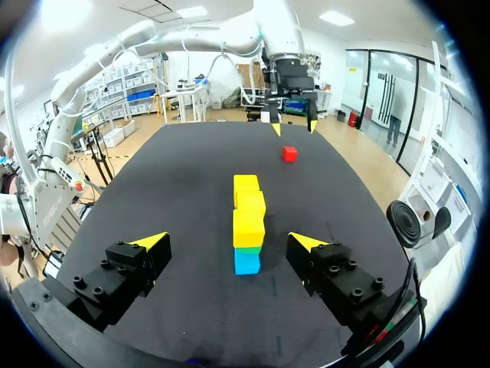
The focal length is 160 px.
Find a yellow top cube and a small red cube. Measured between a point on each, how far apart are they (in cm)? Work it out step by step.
Yellow top cube: pixel (249, 199), depth ≈ 18.1 cm
Small red cube: pixel (289, 153), depth ≈ 40.3 cm
Difference across the image ≈ 15.5 cm
Depth difference = 40.3 - 18.1 = 22.2 cm
Total distance = sqrt(difference across the image^2 + depth difference^2) = sqrt(15.5^2 + 22.2^2) = 27.1 cm
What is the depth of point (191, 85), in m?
2.280
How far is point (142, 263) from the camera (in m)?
0.063
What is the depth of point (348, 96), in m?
3.364
